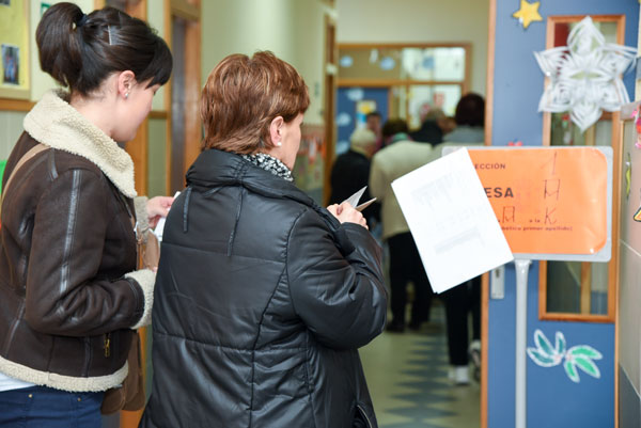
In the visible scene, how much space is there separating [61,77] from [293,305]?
2.45ft

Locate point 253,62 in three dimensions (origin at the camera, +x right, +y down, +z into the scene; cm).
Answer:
(-15, -33, 175)

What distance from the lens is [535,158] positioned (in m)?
2.61

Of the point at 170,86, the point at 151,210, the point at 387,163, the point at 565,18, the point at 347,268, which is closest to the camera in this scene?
the point at 347,268

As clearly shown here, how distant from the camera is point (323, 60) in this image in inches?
347

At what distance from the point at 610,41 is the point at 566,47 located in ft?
0.57

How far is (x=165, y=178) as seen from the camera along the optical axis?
3.95 metres

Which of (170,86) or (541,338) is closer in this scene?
(541,338)

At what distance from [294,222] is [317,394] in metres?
0.37

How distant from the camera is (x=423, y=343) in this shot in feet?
20.7

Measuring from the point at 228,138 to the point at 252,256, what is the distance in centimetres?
28

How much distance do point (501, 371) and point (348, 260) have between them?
1.66 m

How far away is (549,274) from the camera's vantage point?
318cm

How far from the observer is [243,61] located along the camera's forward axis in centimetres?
175

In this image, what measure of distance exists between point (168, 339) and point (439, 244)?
1003mm

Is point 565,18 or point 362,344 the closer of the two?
point 362,344

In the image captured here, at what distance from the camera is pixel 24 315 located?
1.74m

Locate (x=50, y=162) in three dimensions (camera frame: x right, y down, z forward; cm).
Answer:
(-57, -11, 170)

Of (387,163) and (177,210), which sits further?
(387,163)

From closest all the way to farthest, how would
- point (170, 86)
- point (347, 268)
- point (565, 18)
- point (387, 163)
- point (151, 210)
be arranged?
point (347, 268)
point (151, 210)
point (565, 18)
point (170, 86)
point (387, 163)

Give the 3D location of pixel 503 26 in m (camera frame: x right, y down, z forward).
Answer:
(0.71, -0.73, 3.10)

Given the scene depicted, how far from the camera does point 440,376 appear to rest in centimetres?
537

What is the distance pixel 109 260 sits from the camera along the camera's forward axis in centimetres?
179
